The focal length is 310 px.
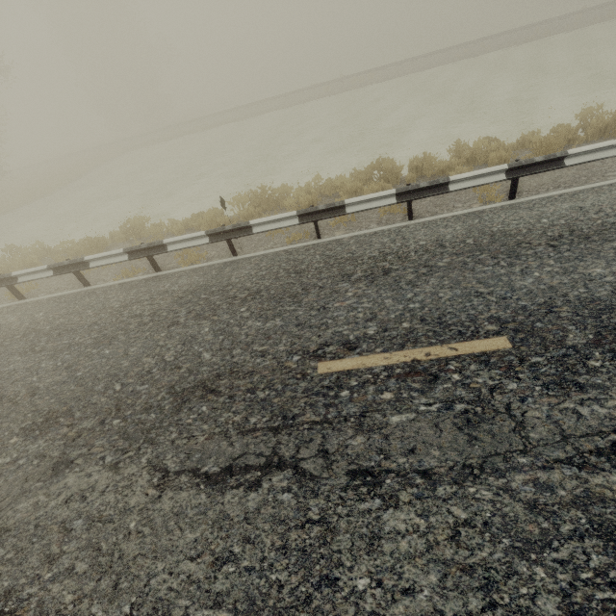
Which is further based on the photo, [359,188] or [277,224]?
[359,188]

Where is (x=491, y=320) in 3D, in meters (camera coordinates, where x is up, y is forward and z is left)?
(-0.15, 3.81, -2.27)

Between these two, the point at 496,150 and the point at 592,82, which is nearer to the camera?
the point at 496,150

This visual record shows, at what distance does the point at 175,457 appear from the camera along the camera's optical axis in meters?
3.38

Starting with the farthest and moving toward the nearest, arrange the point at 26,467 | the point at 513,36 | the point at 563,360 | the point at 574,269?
the point at 513,36
the point at 574,269
the point at 26,467
the point at 563,360

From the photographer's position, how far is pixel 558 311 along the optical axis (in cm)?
368

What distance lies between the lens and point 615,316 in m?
3.45

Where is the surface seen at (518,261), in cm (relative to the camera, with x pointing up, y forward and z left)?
(69, 456, -311)

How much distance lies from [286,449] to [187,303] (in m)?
3.70

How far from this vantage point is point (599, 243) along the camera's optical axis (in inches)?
176

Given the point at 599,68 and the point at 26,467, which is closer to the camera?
the point at 26,467

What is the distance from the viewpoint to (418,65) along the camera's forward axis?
1120 inches

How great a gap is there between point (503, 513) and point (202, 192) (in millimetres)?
15967

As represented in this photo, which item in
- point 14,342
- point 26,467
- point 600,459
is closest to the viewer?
point 600,459

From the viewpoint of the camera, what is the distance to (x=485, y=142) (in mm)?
7926

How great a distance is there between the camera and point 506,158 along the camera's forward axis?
296 inches

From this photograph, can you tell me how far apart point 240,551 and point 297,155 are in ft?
55.5

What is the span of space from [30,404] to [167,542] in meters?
3.46

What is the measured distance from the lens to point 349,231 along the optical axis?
23.0 feet

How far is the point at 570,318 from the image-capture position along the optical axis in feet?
11.7

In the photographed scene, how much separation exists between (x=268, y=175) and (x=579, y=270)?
1308 cm

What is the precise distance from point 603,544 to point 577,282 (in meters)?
3.04
